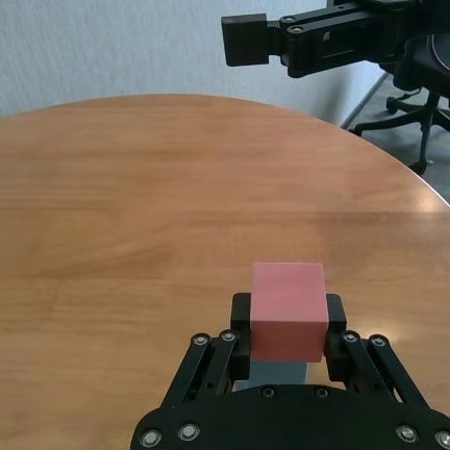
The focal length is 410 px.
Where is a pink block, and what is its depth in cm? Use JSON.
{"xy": [290, 308], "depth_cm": 16.1}
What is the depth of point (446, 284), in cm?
28.8
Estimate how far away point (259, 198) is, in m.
0.36
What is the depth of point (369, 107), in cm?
212.6
